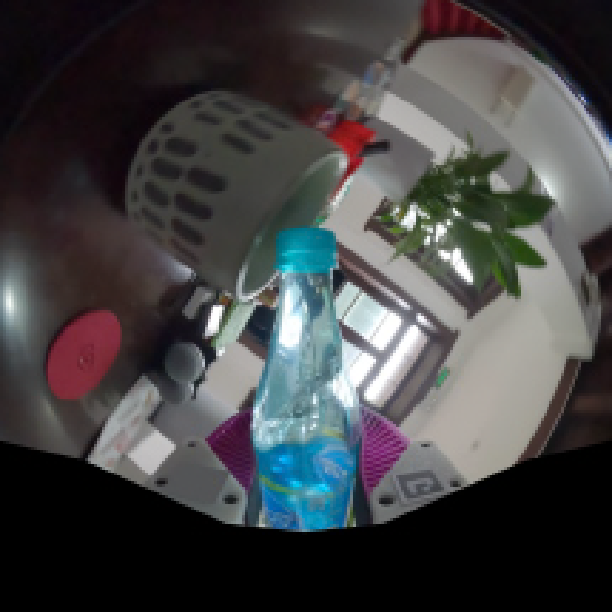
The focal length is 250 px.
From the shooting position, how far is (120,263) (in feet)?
0.42

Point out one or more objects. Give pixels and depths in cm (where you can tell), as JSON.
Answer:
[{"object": "white slotted basket", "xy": [229, 175], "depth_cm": 7.4}, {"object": "clear plastic bottle", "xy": [303, 388]}, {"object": "cap", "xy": [303, 254]}, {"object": "green leafy plant", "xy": [479, 217], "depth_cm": 35.1}]

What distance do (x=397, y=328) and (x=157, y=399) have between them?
12.057 feet

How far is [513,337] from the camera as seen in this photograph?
2.42 metres

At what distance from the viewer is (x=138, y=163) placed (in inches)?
2.94

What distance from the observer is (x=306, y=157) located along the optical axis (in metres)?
0.08

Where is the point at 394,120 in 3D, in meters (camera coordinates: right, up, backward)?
(0.460, 0.966, -0.960)

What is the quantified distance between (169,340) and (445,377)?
3.92m

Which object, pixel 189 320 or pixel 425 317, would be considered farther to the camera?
pixel 425 317

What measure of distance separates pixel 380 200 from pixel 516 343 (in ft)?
9.03

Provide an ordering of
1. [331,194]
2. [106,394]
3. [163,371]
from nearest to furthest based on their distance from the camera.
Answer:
1. [331,194]
2. [106,394]
3. [163,371]

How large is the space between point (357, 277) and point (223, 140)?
3.60m

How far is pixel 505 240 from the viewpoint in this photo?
0.42m

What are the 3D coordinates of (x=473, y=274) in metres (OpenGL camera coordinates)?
(0.360, 0.067, -0.441)

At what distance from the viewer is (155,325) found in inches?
8.96

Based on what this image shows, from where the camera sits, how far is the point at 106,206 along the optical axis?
88 mm

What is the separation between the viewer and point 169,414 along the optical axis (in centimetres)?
38.2

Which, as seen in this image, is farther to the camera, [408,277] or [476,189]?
[408,277]
